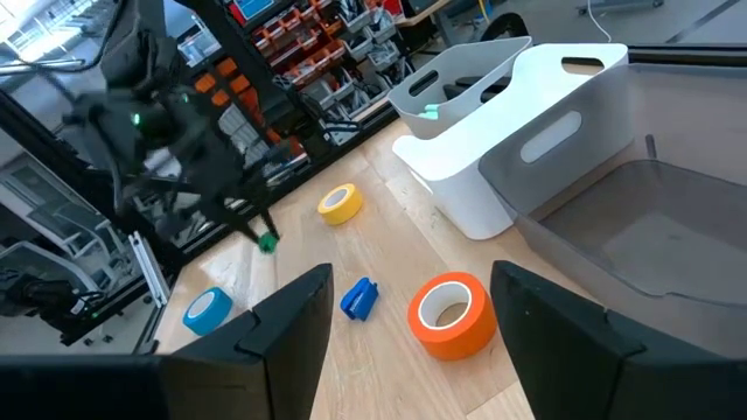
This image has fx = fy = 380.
To touch the orange tape at pixel (x=452, y=342), would the camera have to travel farther than the yellow tape at pixel (x=341, y=203) is from it?
no
Should the photographer's focus distance for the yellow tape at pixel (x=341, y=203) be set farther or nearer compared with that for the orange tape at pixel (x=452, y=342)?
farther
